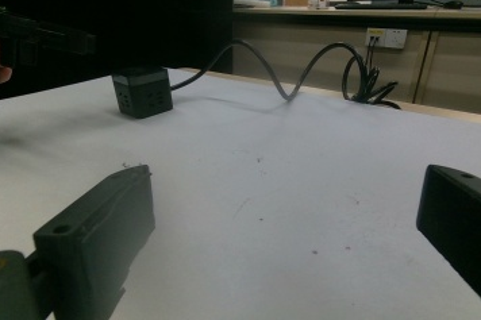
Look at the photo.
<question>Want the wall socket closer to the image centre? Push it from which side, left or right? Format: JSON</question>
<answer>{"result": "right"}</answer>
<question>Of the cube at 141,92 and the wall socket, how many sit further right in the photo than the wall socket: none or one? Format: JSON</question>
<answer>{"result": "none"}</answer>
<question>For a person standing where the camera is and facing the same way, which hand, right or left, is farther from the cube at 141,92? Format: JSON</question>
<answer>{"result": "right"}</answer>
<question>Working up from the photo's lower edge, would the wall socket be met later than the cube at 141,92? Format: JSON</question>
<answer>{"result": "yes"}</answer>
